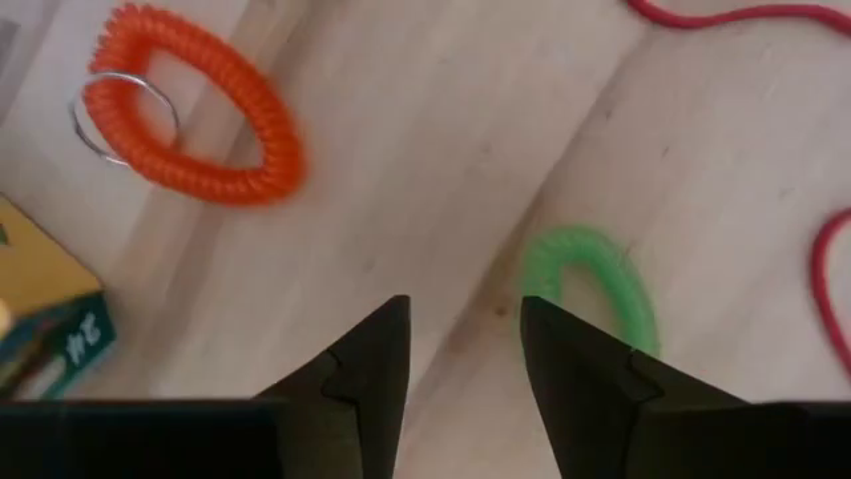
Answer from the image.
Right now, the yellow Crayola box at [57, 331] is 110 millimetres from the gripper tips.
